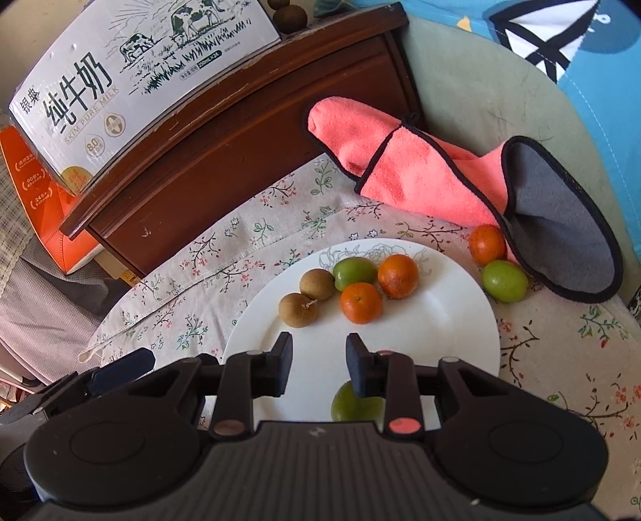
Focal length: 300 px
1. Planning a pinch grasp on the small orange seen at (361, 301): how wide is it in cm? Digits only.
2.9
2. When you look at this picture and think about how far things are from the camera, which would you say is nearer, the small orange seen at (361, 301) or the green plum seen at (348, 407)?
green plum
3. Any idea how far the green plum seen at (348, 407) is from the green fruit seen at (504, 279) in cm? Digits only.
13.1
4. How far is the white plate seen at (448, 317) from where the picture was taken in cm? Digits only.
18.9
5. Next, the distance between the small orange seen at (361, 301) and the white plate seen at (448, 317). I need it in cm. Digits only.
6.2
